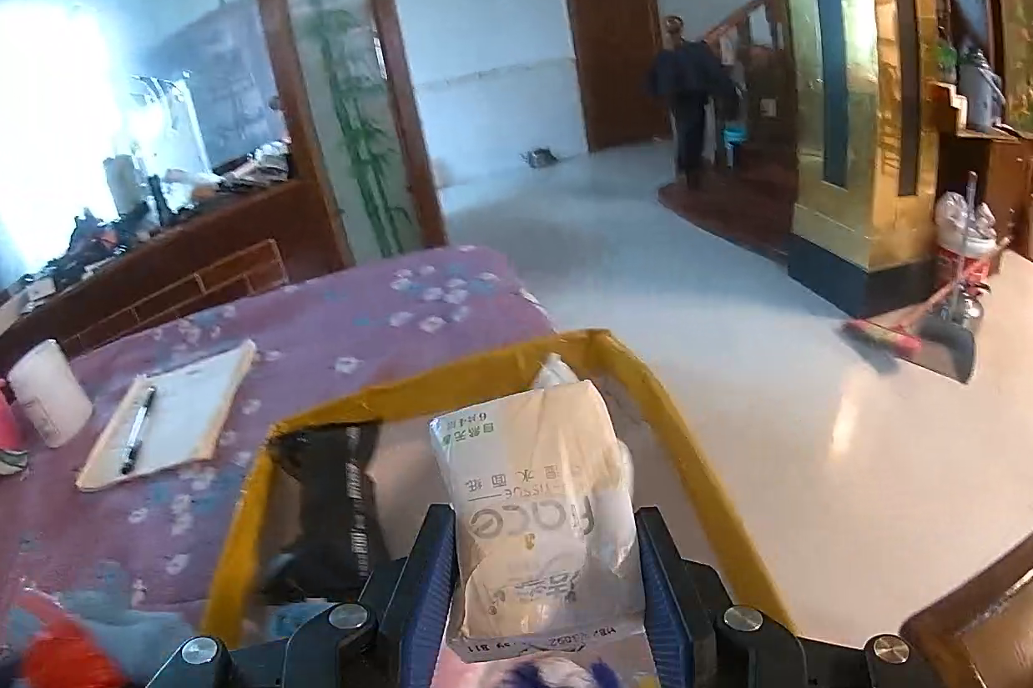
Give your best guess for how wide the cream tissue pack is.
~1.6 inches
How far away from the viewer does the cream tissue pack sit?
~4.4 inches
